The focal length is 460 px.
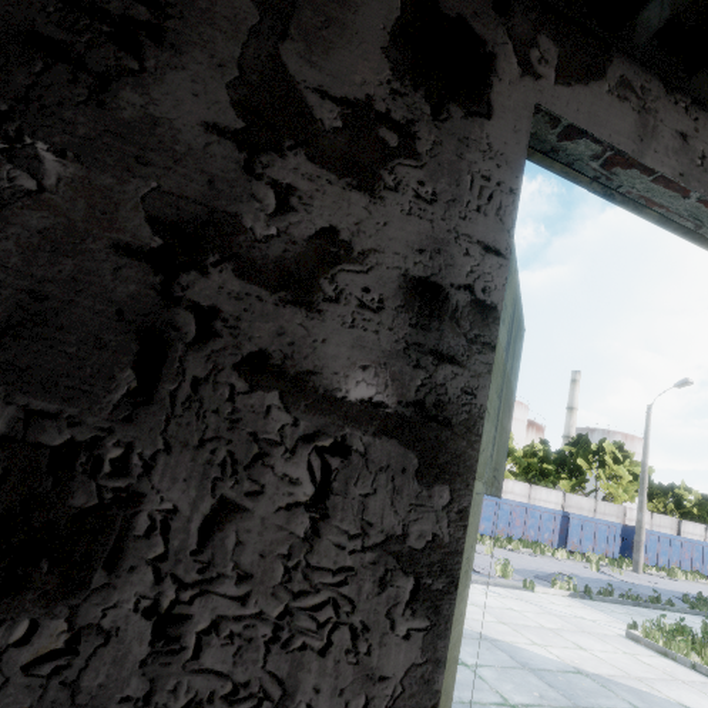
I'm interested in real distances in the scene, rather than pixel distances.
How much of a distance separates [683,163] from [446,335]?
72.0 inches

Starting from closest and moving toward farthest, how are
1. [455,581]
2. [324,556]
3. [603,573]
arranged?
1. [324,556]
2. [455,581]
3. [603,573]

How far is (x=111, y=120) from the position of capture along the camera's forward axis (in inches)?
60.9

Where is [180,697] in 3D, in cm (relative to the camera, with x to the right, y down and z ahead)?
(-49, 97, 132)

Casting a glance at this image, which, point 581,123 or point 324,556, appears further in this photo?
point 581,123

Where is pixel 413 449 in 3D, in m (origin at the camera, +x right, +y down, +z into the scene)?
(0.22, 0.35, 1.64)

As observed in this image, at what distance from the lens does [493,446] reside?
11.1 feet

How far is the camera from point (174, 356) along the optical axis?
147cm

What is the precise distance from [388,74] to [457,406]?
1383 millimetres

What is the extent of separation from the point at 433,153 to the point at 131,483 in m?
1.64

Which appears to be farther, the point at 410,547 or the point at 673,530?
the point at 673,530

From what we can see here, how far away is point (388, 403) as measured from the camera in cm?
164

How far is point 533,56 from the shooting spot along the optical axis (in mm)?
2157

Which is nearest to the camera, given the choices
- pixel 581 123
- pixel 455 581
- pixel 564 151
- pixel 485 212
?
pixel 455 581

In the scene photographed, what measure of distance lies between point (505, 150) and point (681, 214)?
1.37 m

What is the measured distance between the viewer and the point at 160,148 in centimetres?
157

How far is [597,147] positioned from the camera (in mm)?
2261

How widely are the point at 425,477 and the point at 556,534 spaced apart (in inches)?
1073

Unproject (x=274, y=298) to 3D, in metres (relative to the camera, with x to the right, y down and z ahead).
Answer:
(-0.27, -0.19, 1.59)

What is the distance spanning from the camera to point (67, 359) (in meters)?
1.39

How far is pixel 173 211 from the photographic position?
1.55 metres

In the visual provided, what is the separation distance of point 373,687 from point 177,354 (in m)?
1.25
